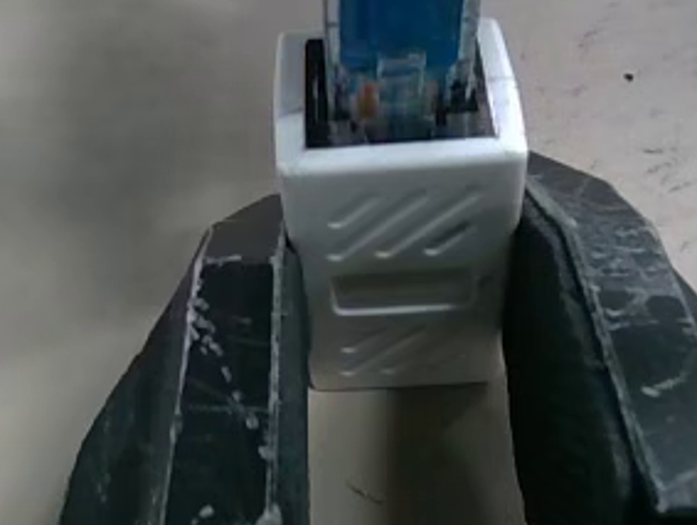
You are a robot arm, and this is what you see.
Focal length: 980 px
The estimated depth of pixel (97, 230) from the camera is 0.109 m.
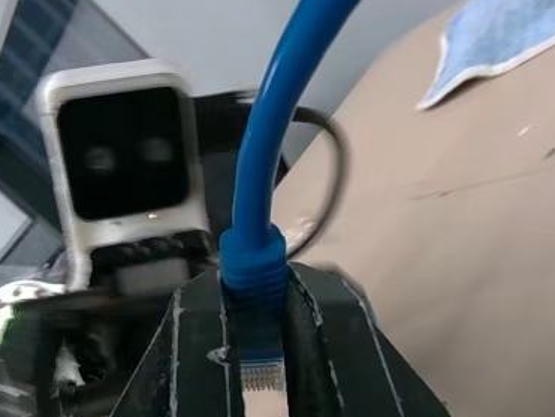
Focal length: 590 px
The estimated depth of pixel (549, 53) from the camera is 0.462 m.
